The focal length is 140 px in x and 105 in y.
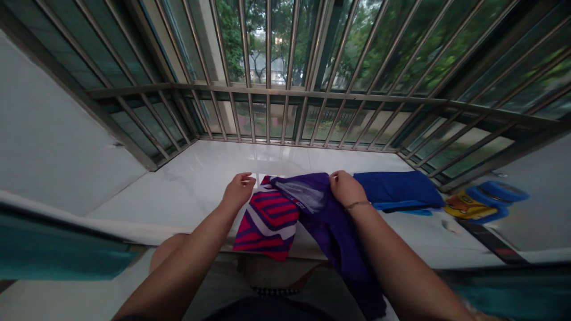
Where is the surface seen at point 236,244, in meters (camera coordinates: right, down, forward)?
(-0.117, 0.306, 0.363)

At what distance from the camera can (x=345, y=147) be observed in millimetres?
979

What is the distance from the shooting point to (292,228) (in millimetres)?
372

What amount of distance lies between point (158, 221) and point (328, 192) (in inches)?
30.16

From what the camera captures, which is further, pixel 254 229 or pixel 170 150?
pixel 170 150

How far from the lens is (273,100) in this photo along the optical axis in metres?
0.785

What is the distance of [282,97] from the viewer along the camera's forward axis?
2.485 ft

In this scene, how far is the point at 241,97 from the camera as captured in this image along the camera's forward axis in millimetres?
820

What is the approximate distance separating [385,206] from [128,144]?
1098mm

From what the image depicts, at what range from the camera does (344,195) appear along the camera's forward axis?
37.1 centimetres

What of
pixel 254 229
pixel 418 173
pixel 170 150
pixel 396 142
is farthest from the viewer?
pixel 396 142

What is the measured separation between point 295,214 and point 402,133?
1051 millimetres

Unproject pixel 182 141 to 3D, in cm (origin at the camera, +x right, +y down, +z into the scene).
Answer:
(-62.5, -12.5, 87.2)

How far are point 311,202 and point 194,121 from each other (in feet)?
3.152

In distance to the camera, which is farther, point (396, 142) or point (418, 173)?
point (396, 142)

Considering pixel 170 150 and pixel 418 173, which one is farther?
pixel 170 150

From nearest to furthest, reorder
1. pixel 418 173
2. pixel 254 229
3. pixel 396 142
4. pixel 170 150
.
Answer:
1. pixel 254 229
2. pixel 418 173
3. pixel 170 150
4. pixel 396 142

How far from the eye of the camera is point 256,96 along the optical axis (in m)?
0.752

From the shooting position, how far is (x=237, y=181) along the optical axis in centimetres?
41.6

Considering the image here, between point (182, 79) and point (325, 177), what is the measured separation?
897mm

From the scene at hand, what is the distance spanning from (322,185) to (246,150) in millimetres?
744

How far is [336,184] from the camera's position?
413mm

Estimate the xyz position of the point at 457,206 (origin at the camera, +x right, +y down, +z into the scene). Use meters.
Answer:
(0.692, 0.260, 0.542)
